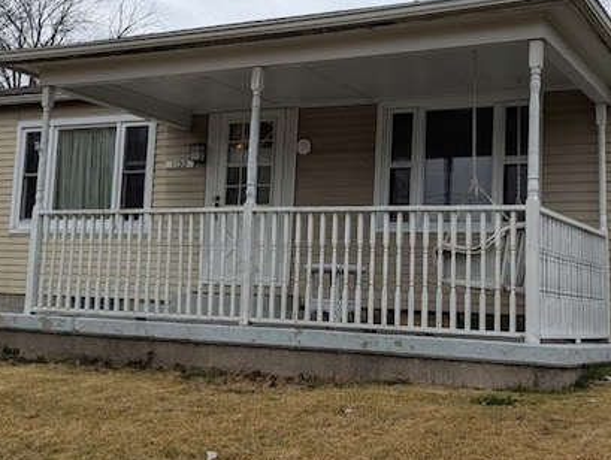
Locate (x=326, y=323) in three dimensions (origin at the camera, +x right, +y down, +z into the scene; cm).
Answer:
(17, 76, 688)

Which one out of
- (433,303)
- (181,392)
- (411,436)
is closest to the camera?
(411,436)

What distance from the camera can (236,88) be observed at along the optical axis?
8959mm

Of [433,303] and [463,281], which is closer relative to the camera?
[463,281]

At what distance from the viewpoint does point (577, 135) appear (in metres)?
8.25

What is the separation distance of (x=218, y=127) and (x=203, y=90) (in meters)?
1.21

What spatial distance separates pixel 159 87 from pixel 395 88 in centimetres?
251

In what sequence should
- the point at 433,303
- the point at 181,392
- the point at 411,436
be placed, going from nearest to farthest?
the point at 411,436, the point at 181,392, the point at 433,303

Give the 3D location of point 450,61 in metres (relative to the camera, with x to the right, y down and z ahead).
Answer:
(1.30, -1.51, 7.47)

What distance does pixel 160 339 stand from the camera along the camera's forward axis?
752 centimetres

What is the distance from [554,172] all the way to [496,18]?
2413 mm

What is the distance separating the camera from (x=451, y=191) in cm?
871

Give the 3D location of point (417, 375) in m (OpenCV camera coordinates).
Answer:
(0.84, 1.09, 6.31)

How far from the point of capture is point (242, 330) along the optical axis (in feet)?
23.3

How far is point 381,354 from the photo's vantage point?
21.2 ft

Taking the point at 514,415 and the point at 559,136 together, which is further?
the point at 559,136

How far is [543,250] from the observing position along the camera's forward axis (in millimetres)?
6278

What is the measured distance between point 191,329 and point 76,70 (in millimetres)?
3085

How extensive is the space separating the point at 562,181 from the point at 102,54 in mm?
4720

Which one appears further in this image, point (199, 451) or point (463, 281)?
point (463, 281)

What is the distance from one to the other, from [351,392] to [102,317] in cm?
349

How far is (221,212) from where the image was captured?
7725mm

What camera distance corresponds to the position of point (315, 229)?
953 centimetres
